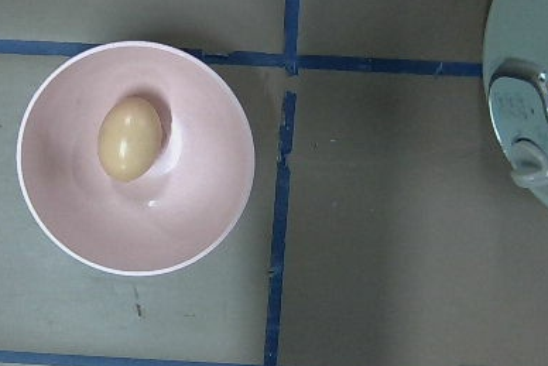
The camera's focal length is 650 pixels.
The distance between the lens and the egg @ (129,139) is 43.2 centimeters.
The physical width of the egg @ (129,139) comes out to 5.1 centimeters.
